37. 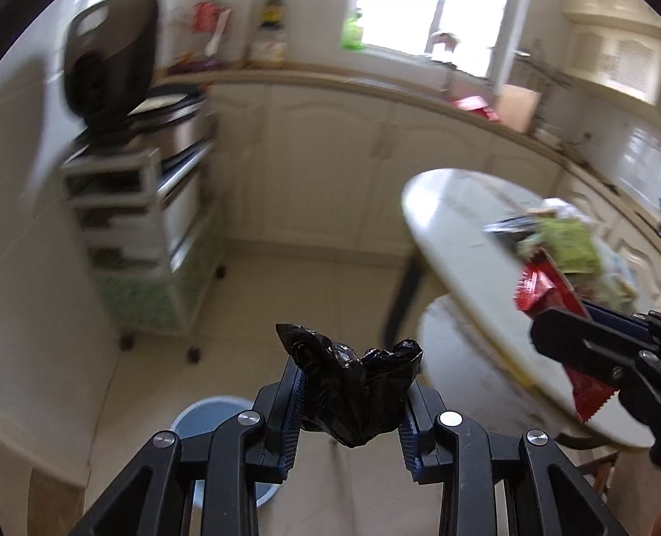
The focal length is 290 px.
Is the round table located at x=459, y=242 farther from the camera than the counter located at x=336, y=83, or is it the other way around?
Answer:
The counter.
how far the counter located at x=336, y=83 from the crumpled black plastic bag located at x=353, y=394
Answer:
0.992 m.
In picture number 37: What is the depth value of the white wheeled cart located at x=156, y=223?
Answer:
0.590 m.
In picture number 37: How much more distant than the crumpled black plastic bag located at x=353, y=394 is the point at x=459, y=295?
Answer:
0.149 m.
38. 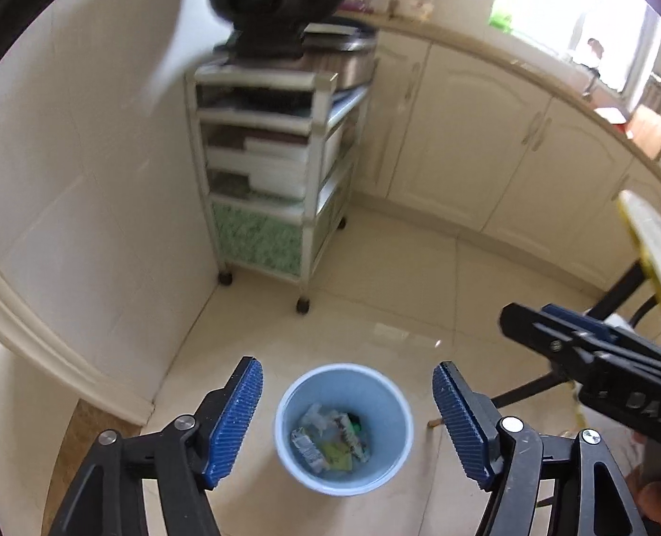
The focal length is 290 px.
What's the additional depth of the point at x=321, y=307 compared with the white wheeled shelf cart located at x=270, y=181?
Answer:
0.277 m.
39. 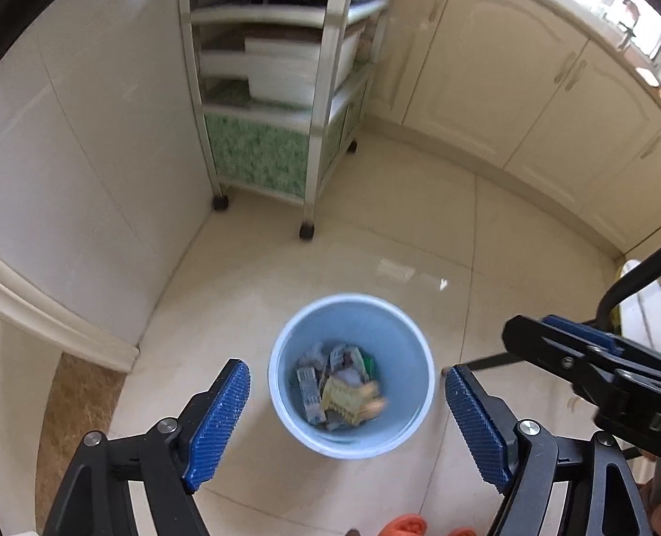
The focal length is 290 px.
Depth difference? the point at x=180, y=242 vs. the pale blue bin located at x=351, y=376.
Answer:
0.223 m.
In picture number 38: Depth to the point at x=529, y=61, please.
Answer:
0.667 m.
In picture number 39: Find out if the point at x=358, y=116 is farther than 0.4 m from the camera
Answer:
Yes.
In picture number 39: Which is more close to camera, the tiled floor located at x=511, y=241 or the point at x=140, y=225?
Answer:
The point at x=140, y=225.
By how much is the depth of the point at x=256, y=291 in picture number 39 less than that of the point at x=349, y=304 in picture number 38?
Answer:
0.181 m.
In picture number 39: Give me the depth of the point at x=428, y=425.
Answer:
0.657 m.
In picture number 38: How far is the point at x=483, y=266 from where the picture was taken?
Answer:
1.162 m.
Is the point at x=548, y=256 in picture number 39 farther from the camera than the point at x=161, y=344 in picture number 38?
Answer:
Yes.
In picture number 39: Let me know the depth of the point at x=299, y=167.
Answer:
0.739 m.
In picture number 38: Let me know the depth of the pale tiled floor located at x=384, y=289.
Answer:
1.039 m.
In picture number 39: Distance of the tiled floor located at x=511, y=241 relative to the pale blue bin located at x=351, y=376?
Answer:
0.805 m.
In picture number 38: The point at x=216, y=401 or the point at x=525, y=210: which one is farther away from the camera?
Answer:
The point at x=525, y=210.
